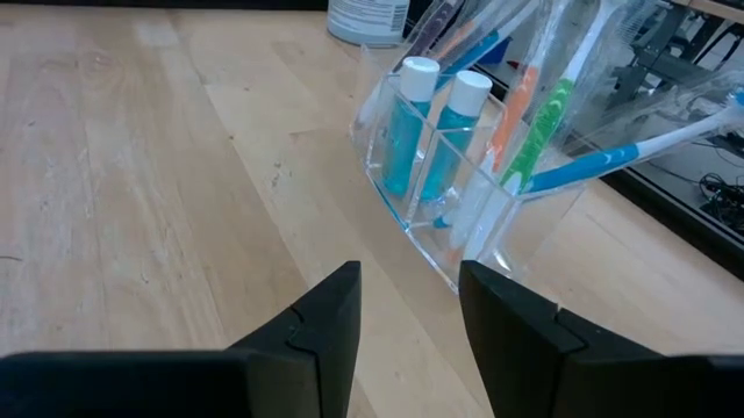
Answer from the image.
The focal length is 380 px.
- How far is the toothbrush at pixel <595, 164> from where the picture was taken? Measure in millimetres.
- It's roughly 182 millimetres from the lens.
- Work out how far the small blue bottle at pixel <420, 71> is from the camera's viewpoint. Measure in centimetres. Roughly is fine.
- About 22 centimetres.
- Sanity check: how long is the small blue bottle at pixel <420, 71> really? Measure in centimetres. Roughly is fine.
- close to 9 centimetres
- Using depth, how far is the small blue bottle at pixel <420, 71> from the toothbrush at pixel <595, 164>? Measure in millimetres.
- approx 107 millimetres
